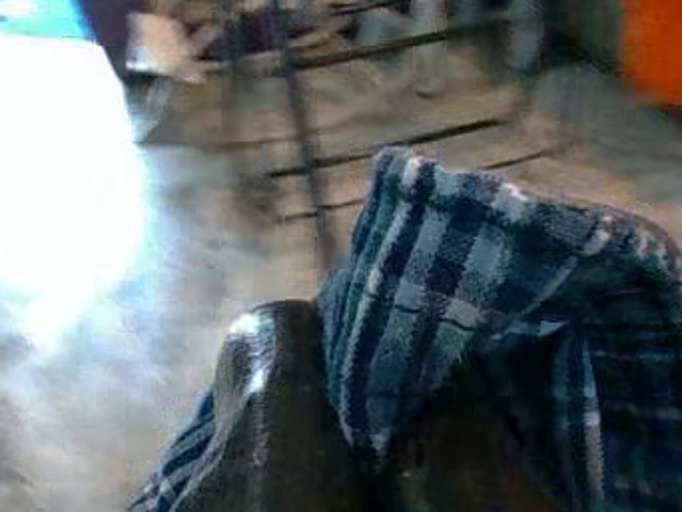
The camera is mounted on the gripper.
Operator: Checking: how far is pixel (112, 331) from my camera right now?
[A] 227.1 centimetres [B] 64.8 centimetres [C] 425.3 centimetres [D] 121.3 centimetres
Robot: [D] 121.3 centimetres
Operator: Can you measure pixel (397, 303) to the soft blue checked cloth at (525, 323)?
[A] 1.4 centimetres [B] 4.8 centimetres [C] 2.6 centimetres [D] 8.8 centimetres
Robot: [A] 1.4 centimetres
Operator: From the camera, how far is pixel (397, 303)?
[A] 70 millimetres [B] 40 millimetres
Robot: [A] 70 millimetres
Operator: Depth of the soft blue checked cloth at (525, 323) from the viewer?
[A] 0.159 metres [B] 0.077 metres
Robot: [B] 0.077 metres
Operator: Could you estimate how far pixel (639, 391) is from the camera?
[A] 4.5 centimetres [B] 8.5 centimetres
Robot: [B] 8.5 centimetres
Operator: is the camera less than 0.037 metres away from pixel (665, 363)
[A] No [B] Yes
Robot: [A] No
